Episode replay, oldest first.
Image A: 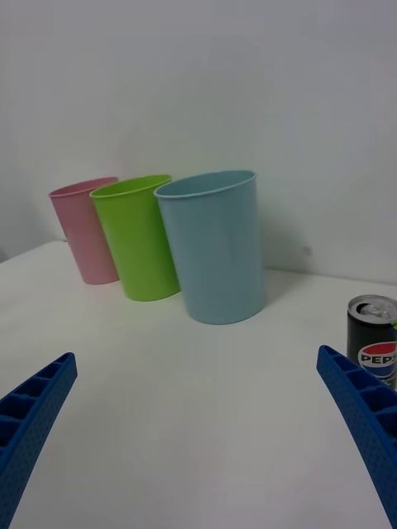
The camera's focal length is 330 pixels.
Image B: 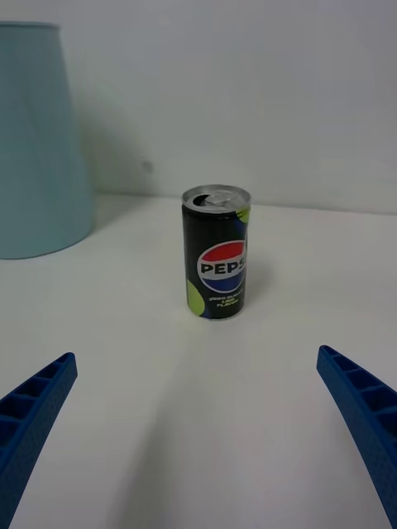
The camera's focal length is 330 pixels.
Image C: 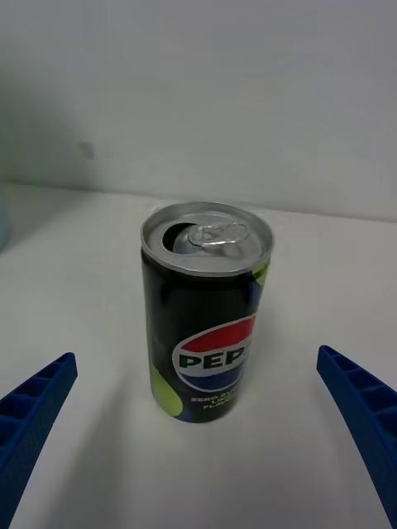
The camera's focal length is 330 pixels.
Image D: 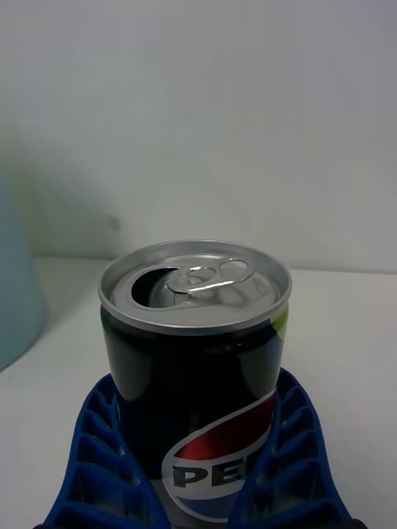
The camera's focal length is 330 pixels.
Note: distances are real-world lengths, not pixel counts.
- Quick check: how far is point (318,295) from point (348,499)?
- About 0.192 m
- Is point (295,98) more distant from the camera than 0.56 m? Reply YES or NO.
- NO
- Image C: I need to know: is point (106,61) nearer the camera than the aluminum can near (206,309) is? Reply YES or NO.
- NO
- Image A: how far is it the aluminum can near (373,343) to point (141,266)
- About 0.414 m
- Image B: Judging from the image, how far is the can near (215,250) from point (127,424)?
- About 0.131 m
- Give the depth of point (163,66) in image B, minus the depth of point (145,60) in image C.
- 0.117 m
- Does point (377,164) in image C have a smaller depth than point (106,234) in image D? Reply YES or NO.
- YES
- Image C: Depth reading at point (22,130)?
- About 0.355 m
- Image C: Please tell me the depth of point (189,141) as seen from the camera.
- About 0.340 m
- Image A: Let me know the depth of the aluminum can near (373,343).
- About 0.330 m
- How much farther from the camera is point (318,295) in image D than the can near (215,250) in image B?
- 0.097 m
